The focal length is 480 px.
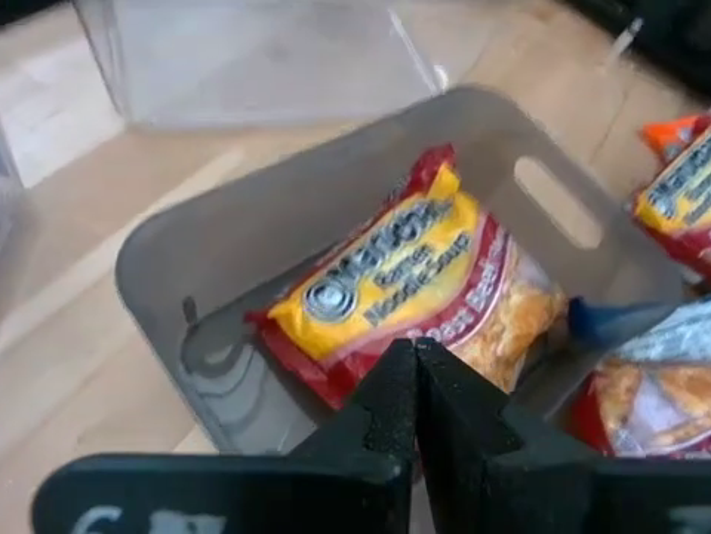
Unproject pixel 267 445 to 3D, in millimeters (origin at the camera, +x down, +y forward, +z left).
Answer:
(79, 212, 39)

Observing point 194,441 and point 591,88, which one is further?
point 591,88

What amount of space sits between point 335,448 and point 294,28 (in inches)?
14.13

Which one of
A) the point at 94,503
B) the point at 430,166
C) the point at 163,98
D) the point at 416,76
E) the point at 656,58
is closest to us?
the point at 94,503

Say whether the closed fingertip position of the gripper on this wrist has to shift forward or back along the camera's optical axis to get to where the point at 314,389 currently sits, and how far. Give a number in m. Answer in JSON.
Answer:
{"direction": "forward", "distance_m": 0.101}

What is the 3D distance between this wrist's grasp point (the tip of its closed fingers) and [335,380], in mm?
101

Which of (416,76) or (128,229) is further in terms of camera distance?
(416,76)

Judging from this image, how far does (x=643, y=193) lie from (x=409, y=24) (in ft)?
0.738

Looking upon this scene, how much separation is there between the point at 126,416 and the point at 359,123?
0.224m

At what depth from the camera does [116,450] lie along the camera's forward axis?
0.651 ft

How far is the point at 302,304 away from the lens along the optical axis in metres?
0.214

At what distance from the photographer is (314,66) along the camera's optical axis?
13.46 inches

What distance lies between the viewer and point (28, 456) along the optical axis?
190mm

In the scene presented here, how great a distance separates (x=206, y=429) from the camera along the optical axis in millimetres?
206

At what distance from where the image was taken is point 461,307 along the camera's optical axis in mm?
217

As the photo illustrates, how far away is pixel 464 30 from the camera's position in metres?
0.407

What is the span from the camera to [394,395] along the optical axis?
2.96 inches

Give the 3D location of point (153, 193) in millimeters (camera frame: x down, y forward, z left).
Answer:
(-40, 262, 109)

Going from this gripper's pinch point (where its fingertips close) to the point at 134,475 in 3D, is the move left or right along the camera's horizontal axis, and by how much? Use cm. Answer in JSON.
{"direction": "left", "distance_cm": 2.9}

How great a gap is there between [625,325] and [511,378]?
0.283 ft

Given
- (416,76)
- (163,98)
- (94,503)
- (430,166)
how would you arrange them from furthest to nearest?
(416,76) > (163,98) > (430,166) > (94,503)

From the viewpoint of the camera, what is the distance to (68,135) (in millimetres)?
266

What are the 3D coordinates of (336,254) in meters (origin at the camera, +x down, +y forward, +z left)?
(-0.006, 0.232, 0.009)

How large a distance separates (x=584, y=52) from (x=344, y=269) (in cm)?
36.4

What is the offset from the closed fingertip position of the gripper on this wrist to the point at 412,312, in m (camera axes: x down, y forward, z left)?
(0.000, 0.104, -0.013)

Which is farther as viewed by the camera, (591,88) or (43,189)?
(591,88)

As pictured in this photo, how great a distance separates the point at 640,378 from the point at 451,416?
18.7 centimetres
